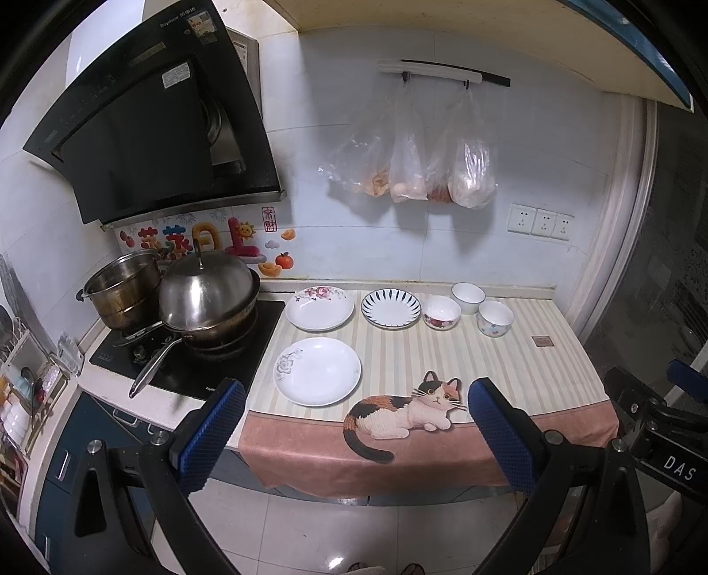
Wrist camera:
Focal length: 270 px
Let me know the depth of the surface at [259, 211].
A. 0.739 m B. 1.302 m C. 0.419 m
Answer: A
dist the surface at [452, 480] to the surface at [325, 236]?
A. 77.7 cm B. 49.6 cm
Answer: A
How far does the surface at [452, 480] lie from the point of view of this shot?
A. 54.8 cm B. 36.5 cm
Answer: A
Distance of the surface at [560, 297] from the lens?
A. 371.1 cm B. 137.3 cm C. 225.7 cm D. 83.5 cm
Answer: D
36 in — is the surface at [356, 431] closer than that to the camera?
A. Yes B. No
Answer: A
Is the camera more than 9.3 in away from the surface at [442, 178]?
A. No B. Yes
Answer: B
